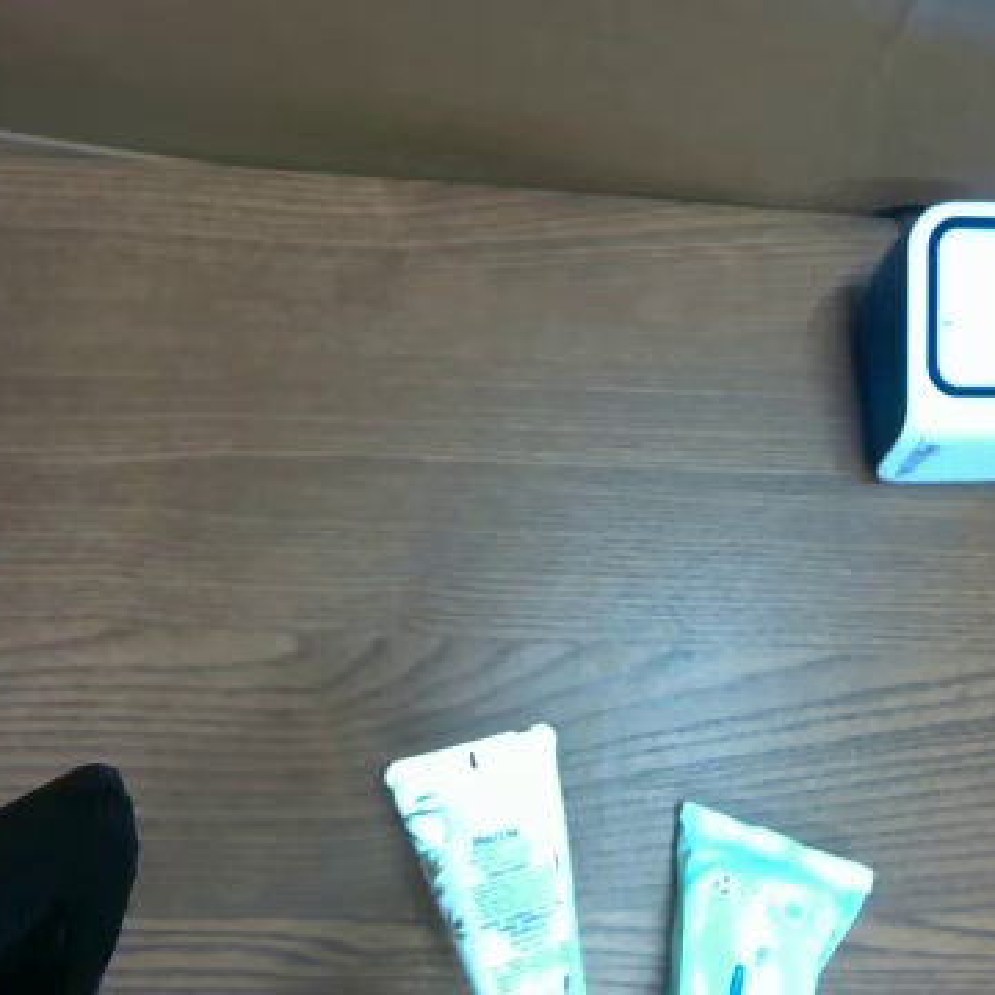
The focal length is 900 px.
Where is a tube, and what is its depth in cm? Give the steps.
Location: (479, 789)
Endpoints: (426, 877), (571, 857)
Size in the image = √((571 - 426)² + (877 - 857)²) = 146 px
True size ≈ 6.2 cm
Depth = focal length × true size / size in the image = 900 × 6.2 / 146 = 38.2 cm
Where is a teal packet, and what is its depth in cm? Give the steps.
Location: (772, 896)
Endpoints: (678, 898), (860, 906)
Size in the image = √((860 - 678)² + (906 - 898)²) = 182 px
True size ≈ 8.2 cm
Depth = focal length × true size / size in the image = 900 × 8.2 / 182 = 40.5 cm
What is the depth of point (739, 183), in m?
0.504
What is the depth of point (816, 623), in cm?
45.2
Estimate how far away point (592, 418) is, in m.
0.470
